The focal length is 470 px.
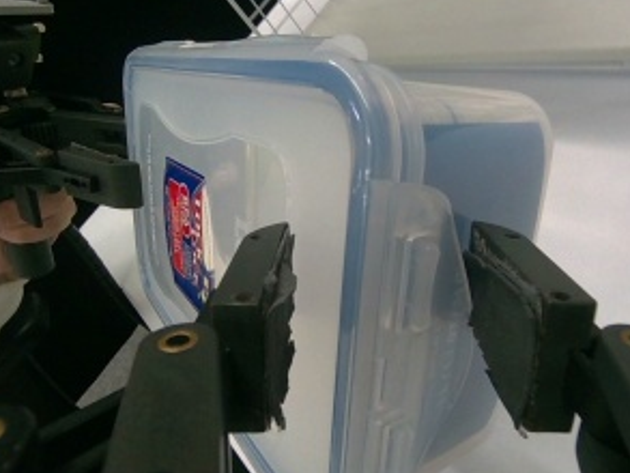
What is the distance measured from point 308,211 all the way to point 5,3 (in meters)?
0.251

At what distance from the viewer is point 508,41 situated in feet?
0.919

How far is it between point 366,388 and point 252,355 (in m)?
0.030

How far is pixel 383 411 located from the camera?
9.4 centimetres

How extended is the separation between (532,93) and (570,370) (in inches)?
9.32

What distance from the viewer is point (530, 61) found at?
268mm

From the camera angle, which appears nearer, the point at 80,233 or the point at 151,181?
the point at 151,181

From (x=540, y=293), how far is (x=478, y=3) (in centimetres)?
31.6

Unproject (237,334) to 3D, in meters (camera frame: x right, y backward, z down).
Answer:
(-0.011, -0.071, 0.015)

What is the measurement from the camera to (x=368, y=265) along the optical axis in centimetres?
8.4

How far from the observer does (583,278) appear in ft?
0.618

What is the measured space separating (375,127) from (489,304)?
3.9 centimetres

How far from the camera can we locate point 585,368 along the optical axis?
67mm

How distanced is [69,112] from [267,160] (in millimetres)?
203

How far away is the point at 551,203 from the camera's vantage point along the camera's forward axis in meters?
0.217

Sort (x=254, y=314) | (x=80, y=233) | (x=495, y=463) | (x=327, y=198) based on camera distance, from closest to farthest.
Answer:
(x=254, y=314)
(x=327, y=198)
(x=495, y=463)
(x=80, y=233)

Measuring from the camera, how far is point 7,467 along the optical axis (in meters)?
0.048

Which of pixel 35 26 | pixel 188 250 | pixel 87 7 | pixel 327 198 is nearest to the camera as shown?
pixel 327 198

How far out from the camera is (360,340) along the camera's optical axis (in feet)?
0.288

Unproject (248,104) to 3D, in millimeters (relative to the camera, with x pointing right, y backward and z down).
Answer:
(-20, -139, -39)

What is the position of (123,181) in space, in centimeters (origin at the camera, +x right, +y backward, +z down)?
(-8.8, -22.1, -2.5)

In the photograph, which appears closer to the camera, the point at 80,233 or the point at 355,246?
the point at 355,246
